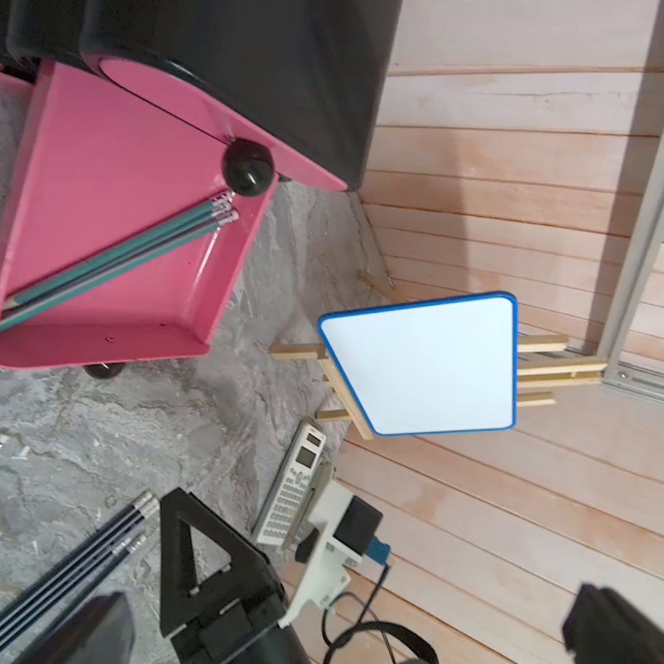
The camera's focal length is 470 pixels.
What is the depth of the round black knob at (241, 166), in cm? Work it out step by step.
Physical span: about 3.0 cm
Edge pixels: (222, 162), (275, 175)
Apparent span = sqrt((275 - 222)^2 + (175 - 162)^2) = 55 px
Depth = focal length * physical span / apparent span = 470 * 3.0 / 55 = 25.6 cm
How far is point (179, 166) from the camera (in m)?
0.332
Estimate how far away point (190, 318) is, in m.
0.409
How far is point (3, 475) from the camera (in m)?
0.347
